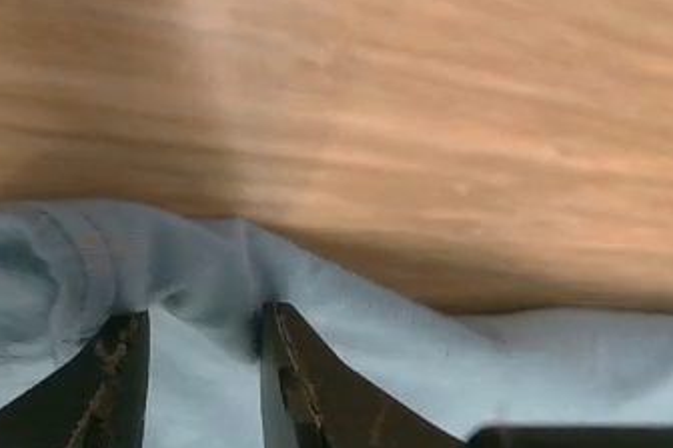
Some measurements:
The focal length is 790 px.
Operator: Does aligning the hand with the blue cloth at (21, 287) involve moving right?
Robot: no
